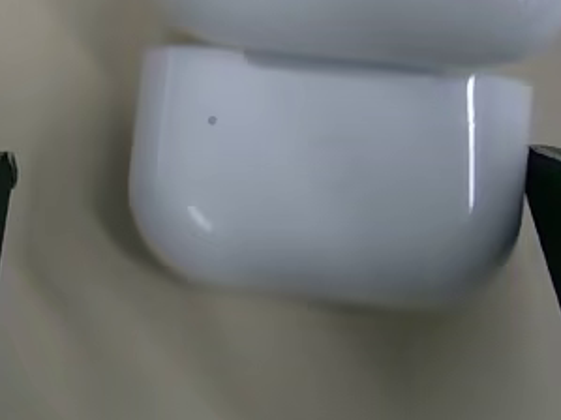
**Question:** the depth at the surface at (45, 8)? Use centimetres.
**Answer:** 11.4 centimetres

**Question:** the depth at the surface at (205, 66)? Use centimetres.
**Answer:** 9.4 centimetres

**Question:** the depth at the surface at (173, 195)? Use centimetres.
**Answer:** 9.3 centimetres

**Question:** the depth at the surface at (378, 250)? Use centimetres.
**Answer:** 9.4 centimetres

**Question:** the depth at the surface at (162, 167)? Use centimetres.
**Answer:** 9.4 centimetres

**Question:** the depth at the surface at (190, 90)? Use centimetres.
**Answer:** 9.3 centimetres

